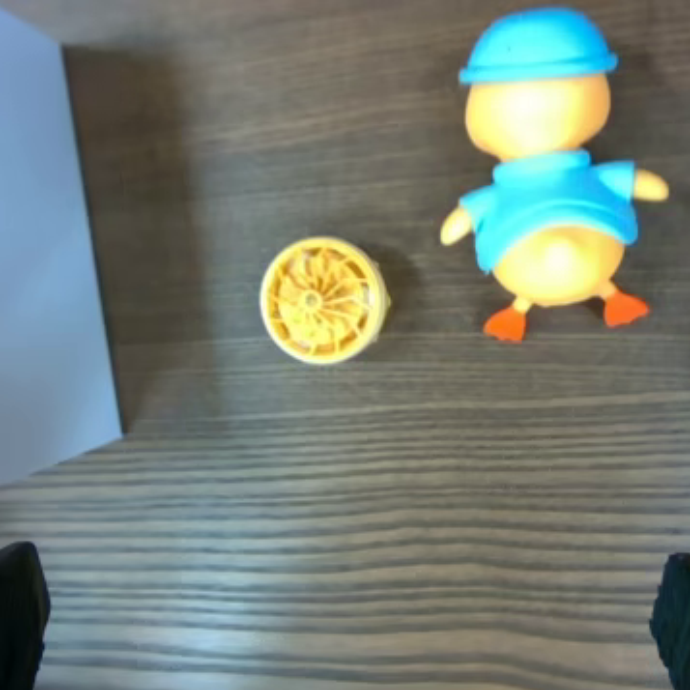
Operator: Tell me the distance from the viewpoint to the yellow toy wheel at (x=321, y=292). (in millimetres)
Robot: 253 mm.
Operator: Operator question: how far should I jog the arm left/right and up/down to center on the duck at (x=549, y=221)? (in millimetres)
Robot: 62 mm right, then 22 mm up.
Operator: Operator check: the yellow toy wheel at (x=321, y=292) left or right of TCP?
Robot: Left.
